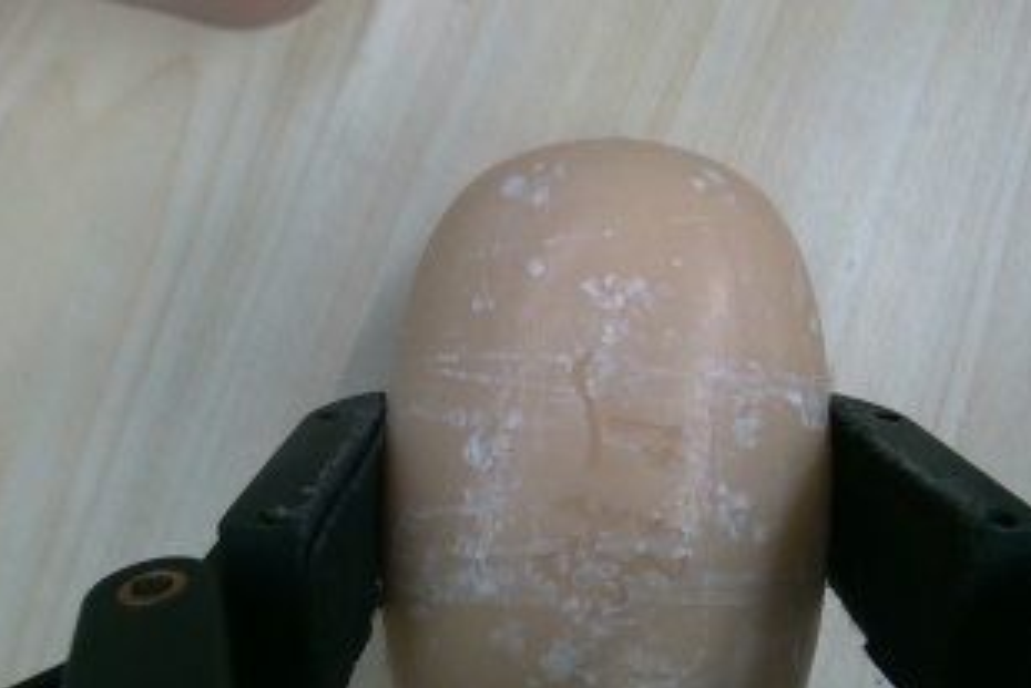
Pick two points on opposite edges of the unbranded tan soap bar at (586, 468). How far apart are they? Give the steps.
Actual size ≈ 5.1 cm
Edge pixels: (387, 468), (826, 468)
Apparent size = 826 − 387 = 439 px
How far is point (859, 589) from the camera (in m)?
0.084
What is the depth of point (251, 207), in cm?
13.0
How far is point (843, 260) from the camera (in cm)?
13.0
